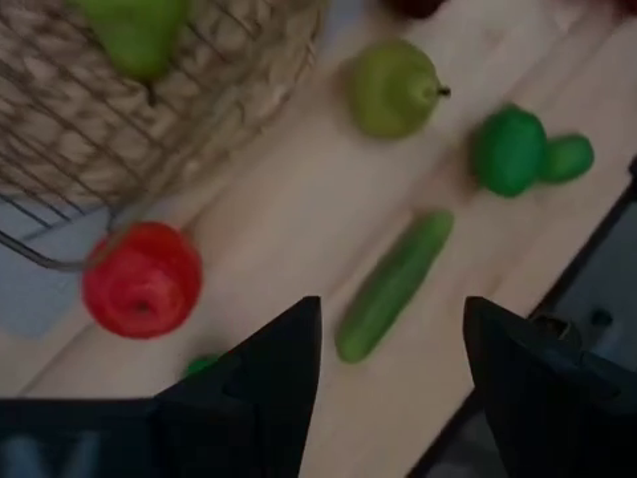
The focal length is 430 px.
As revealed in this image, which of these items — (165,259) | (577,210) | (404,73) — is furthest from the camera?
(577,210)

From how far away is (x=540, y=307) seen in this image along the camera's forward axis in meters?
0.481

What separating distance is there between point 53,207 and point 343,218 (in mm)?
229

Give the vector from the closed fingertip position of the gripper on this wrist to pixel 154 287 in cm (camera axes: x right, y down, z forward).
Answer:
(-12.8, 1.2, 18.7)

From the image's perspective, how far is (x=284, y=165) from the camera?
1.259 feet

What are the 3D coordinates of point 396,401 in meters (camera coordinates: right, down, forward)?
(0.081, 0.169, 0.440)

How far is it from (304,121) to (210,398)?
0.348 metres

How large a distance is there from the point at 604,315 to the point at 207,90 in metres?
0.513

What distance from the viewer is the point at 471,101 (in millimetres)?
428

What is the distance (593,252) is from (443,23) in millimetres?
325

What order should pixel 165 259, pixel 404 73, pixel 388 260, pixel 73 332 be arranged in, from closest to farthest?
pixel 165 259 → pixel 404 73 → pixel 73 332 → pixel 388 260

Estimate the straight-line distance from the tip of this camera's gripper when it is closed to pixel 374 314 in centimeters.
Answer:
28.3

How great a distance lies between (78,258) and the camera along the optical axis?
0.348 meters

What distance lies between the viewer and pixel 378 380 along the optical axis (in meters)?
0.432

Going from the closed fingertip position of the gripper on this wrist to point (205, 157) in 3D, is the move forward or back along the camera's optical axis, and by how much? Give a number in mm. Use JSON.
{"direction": "forward", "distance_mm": 247}

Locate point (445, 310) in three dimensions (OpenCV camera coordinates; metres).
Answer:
(0.135, 0.075, 0.445)

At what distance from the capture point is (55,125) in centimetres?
32.5

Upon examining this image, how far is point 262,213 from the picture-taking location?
0.383 metres

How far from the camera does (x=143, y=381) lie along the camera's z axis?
0.370 metres

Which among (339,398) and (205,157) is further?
(339,398)

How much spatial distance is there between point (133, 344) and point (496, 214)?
37.3 centimetres

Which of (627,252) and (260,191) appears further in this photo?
(627,252)

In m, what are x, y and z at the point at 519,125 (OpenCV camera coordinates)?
(0.185, -0.105, 0.380)

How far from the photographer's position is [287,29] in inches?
14.22

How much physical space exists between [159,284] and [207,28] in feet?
0.663

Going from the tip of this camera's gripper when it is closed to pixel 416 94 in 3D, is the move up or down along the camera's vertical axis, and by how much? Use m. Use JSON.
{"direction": "up", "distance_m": 0.128}
